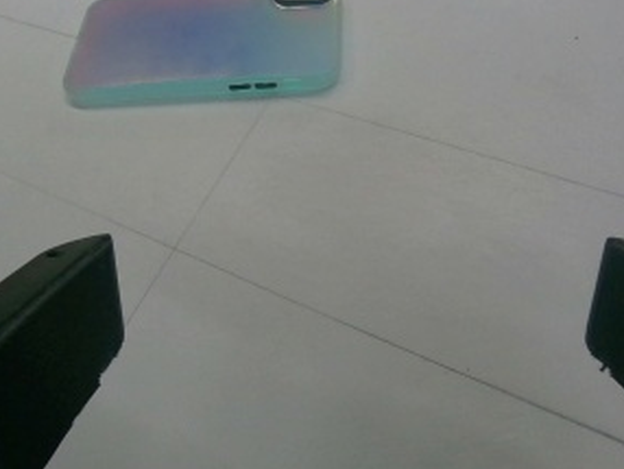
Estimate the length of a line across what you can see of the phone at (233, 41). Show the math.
Actual span ≈ 14.7 cm
Edges: (72, 53), (340, 34)
Apparent span = sqrt((340 - 72)^2 + (53 - 34)^2) = 269 px
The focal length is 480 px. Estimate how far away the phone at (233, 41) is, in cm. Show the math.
Distance = focal length * actual span / apparent span = 480 * 14.7 / 269 = 26.2 cm
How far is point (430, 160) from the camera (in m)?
0.211
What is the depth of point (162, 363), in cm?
18.4
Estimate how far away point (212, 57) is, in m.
0.243
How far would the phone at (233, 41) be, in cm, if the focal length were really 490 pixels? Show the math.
Distance = focal length * actual span / apparent span = 490 * 14.7 / 269 = 26.8 cm
